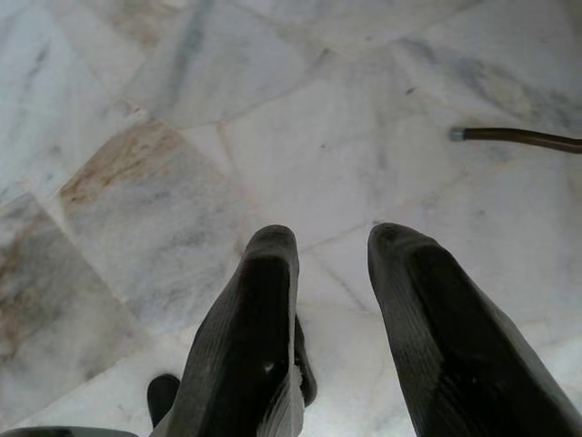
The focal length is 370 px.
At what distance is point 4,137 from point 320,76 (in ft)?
2.450

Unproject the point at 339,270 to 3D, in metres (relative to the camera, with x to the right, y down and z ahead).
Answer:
(0.090, 0.101, 0.692)

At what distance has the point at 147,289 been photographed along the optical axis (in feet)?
2.374

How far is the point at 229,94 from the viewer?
80.2 cm

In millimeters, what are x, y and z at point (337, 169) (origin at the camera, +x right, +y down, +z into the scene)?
(92, -95, 733)

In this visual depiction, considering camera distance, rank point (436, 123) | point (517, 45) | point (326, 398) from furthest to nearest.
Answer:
point (517, 45)
point (436, 123)
point (326, 398)

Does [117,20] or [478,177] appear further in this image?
[117,20]

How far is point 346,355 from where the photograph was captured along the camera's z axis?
65.8 cm

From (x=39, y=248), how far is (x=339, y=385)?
2.206ft

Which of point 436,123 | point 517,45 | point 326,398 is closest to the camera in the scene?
point 326,398

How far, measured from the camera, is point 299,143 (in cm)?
75.4

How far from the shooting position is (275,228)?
0.377 ft

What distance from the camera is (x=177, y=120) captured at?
0.798 m

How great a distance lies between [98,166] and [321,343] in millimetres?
600

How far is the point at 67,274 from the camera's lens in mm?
752

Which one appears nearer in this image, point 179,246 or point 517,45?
point 179,246

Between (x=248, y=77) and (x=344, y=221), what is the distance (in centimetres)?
38.6

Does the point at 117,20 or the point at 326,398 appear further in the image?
the point at 117,20

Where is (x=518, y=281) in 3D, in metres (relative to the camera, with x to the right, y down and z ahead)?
(0.408, 0.115, 0.656)

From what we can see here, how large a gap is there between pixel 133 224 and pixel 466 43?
2.760 feet

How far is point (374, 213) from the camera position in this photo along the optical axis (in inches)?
27.88

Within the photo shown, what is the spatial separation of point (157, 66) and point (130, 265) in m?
0.460

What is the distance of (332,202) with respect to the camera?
72.1 cm
